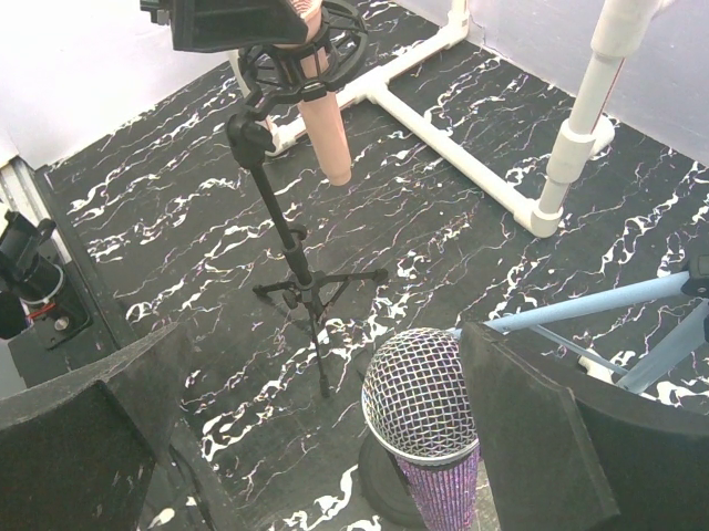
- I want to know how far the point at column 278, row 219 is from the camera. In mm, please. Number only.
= 421
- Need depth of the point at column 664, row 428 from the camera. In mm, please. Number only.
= 65
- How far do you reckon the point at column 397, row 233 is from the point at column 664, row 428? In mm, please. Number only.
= 579
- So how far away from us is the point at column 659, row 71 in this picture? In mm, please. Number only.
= 616
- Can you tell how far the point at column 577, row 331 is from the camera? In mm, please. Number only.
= 541
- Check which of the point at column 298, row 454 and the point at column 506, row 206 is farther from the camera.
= point at column 506, row 206
